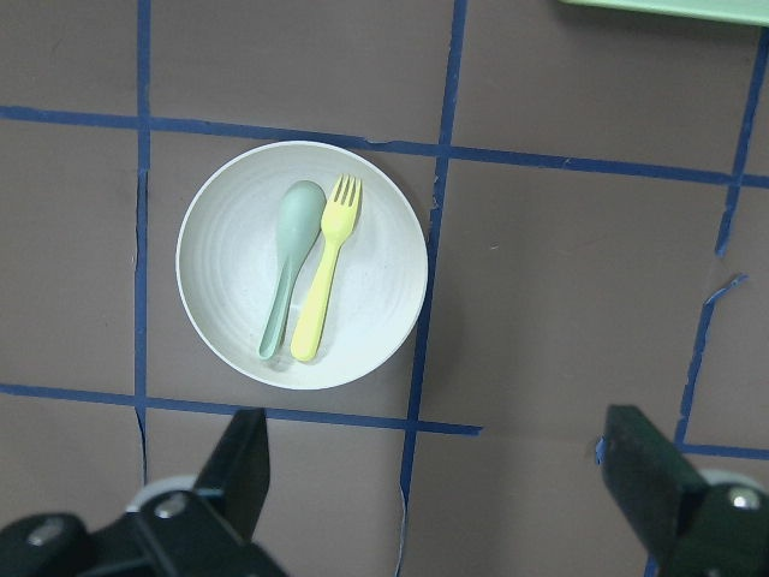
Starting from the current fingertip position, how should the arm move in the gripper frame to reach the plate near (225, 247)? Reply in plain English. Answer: 15.4 cm to the left, 0.9 cm up and 29.7 cm forward from the fingertips.
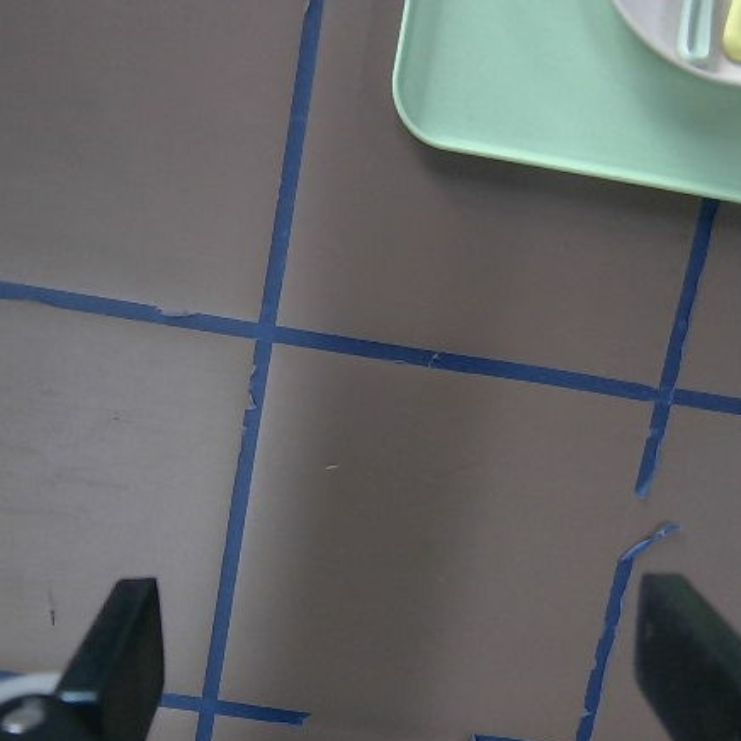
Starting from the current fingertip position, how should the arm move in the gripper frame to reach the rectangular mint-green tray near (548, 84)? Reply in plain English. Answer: 9.5 cm to the right, 15.3 cm up and 31.4 cm forward from the fingertips.
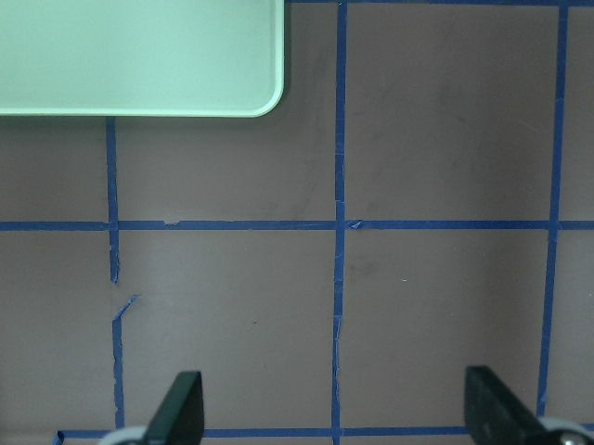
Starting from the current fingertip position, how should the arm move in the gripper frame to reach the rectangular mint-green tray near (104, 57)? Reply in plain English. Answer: 21.2 cm to the left, 19.6 cm up and 29.5 cm forward from the fingertips.
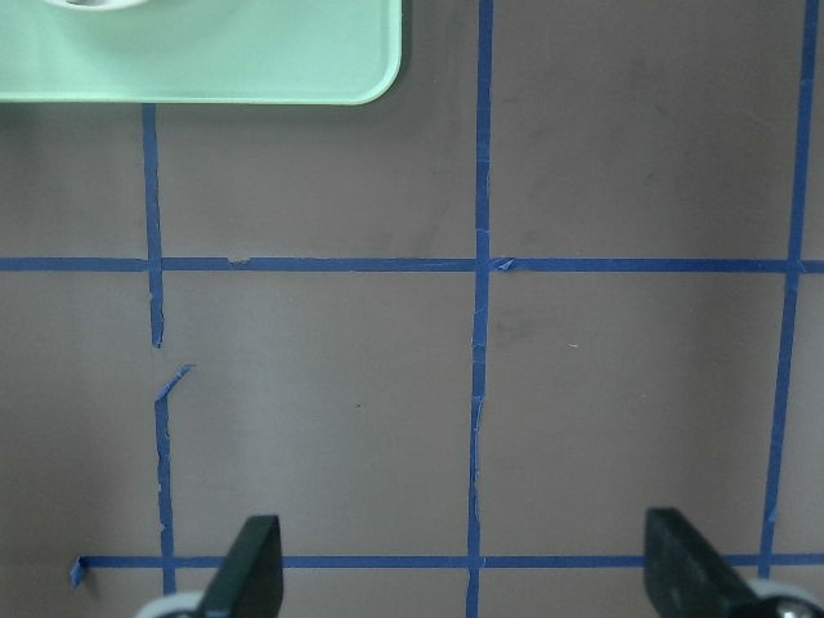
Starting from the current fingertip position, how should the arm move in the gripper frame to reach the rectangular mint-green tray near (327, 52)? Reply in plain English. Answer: 7.6 cm to the left, 21.2 cm up and 28.2 cm forward from the fingertips.
